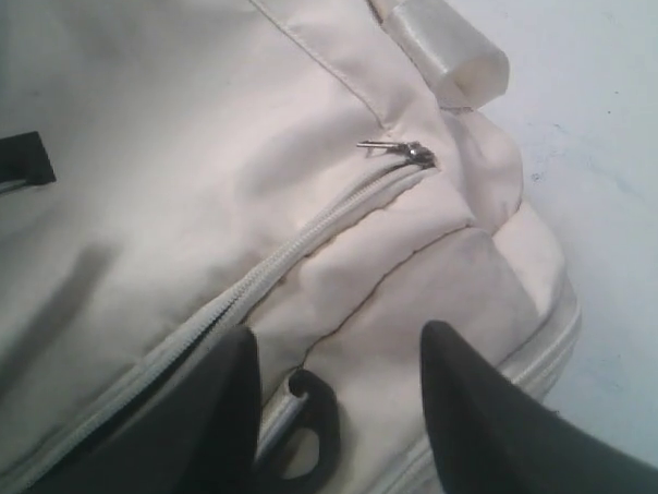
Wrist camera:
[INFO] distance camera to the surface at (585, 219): 43.3 cm
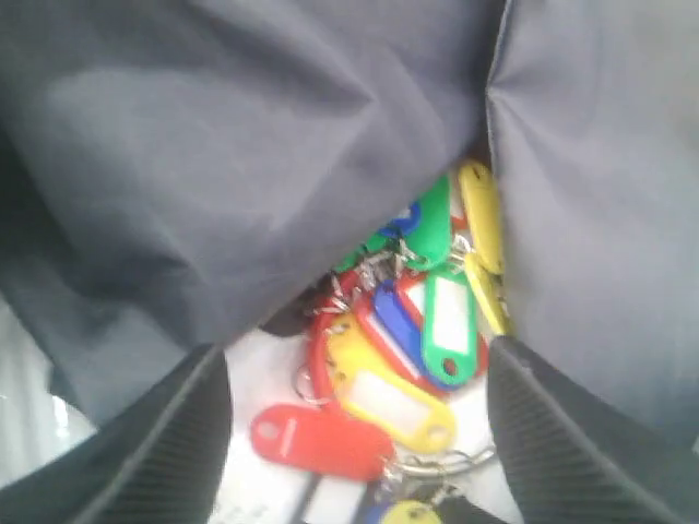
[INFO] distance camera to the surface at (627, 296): 20.7 cm
